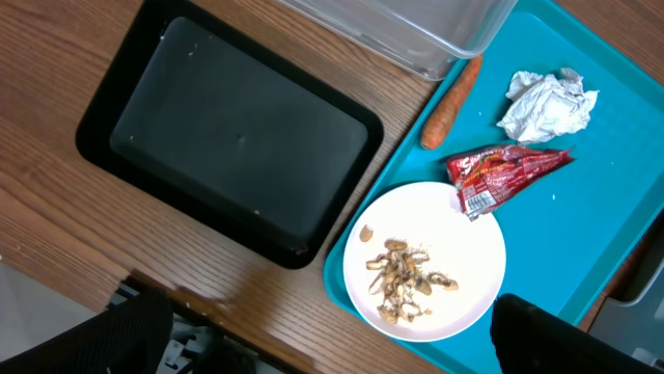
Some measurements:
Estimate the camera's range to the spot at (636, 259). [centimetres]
41.5
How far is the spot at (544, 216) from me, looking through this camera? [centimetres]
40.1
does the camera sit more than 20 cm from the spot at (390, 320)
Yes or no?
yes
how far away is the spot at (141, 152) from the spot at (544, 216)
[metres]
0.470
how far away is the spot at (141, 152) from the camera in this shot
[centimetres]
36.7
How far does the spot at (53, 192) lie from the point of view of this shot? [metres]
0.367
